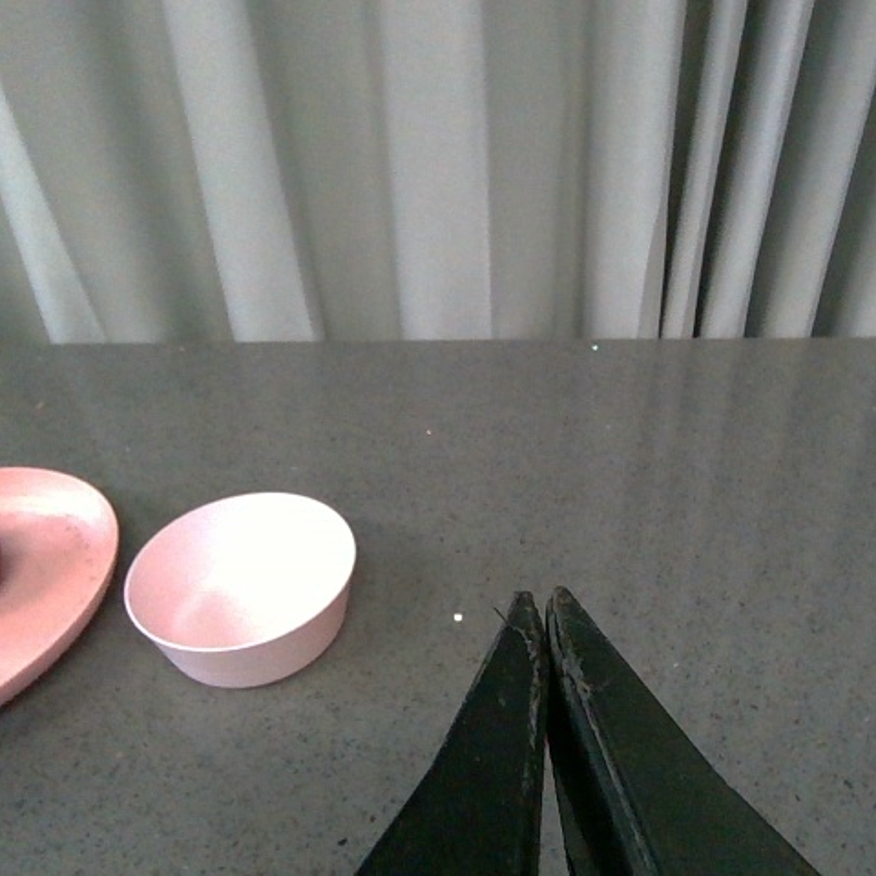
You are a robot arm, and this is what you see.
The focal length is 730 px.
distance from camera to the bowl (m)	0.43
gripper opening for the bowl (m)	0.12
